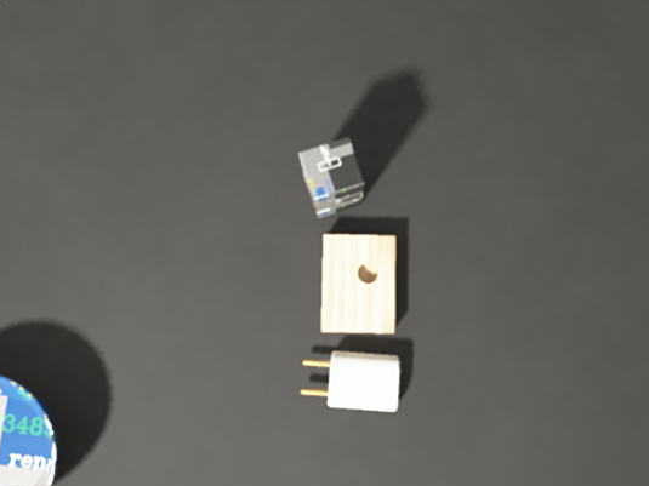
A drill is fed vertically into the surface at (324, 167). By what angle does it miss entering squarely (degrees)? 0
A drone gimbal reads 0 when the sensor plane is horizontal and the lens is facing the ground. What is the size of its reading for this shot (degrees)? 7
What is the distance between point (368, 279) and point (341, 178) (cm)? 9.0
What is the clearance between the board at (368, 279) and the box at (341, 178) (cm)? 1.4
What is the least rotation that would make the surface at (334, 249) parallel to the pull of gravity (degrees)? 90
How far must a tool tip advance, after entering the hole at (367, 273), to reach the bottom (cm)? 0.9
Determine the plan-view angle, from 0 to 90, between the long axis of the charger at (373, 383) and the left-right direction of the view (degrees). 4
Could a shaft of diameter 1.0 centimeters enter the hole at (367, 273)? yep
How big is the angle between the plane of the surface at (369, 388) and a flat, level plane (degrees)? 0
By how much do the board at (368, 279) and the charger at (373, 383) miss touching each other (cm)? 1.3
